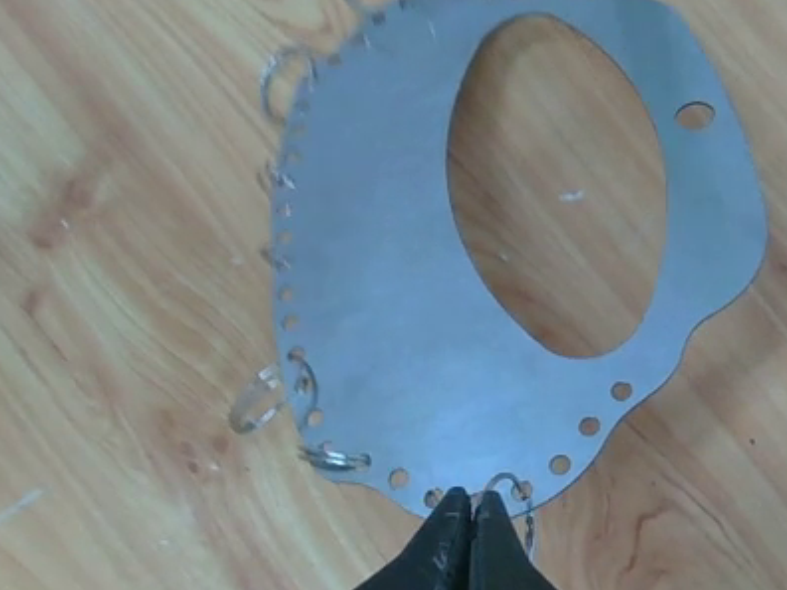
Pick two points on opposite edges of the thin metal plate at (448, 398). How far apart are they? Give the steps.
Actual size ≈ 14.1 cm
Opposite edges: (273, 250), (765, 236)
Apparent size = √((765 - 273)² + (250 - 236)²) = 492 px
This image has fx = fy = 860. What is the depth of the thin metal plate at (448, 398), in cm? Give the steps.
Distance = focal length · actual size / apparent size = 860 · 14.1 / 492 = 24.6 cm
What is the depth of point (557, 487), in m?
0.220
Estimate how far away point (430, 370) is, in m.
0.236
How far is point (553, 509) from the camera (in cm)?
24.7
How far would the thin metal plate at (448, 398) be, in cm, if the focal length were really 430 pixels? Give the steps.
Distance = focal length · actual size / apparent size = 430 · 14.1 / 492 = 12.3 cm
